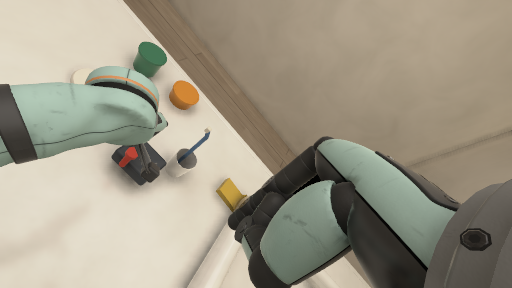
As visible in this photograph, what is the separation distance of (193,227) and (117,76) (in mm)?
564

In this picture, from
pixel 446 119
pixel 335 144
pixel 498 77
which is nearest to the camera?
pixel 335 144

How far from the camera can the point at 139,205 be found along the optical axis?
2.028ft

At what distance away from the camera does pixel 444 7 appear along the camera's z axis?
1.665 m

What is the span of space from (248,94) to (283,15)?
2.909 feet

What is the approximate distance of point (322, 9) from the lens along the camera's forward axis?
1952 mm

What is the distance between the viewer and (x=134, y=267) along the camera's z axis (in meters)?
0.550

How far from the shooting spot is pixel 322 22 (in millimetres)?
2001

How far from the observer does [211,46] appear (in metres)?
2.511

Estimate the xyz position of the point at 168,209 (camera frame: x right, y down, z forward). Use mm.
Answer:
(-256, 192, 667)

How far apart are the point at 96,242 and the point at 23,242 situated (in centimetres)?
12.2

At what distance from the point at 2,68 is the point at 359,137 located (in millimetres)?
2521

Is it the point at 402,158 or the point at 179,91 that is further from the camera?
the point at 402,158

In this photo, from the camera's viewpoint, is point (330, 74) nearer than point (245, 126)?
Yes

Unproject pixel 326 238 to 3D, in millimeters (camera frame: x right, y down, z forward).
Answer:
(22, 30, 71)

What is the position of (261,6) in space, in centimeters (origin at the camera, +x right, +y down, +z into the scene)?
(5.1, -127.8, 211.9)

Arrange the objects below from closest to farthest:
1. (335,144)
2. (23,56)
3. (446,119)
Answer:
(335,144) → (23,56) → (446,119)

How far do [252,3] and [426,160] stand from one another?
227.1 centimetres

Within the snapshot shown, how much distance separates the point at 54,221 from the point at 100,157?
6.90 inches

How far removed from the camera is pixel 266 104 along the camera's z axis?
2.620 m

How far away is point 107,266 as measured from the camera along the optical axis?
0.516 meters

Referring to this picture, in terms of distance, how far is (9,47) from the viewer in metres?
0.572

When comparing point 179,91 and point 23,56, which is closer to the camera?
point 23,56
